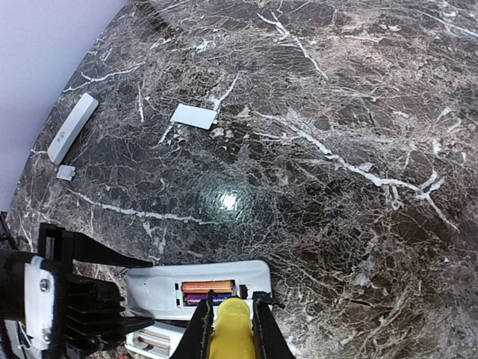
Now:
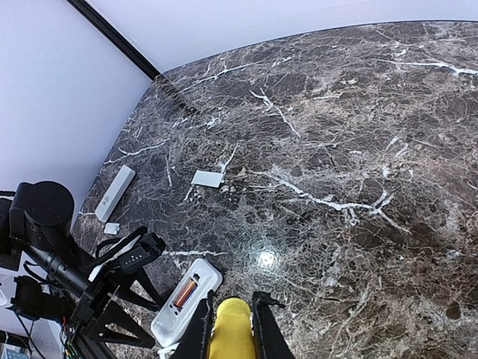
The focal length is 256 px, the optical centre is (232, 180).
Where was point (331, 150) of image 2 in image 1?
[369, 104]
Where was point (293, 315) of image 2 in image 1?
[308, 318]
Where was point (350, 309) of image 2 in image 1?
[381, 316]
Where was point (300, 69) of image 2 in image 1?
[326, 0]
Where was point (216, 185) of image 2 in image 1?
[207, 127]
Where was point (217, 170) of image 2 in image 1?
[208, 106]
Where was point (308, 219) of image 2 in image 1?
[338, 191]
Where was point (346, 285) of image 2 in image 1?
[381, 286]
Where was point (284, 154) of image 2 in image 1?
[305, 97]
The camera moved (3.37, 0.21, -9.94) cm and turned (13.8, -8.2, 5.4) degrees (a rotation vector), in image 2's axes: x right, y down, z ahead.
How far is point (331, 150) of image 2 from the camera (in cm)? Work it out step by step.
Same point in image 1: (369, 104)
Lens distortion: too large to triangulate
Depth ≈ 31.0 cm
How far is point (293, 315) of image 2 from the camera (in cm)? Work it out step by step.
Same point in image 1: (308, 318)
Lens distortion: too large to triangulate
Depth ≈ 23.8 cm
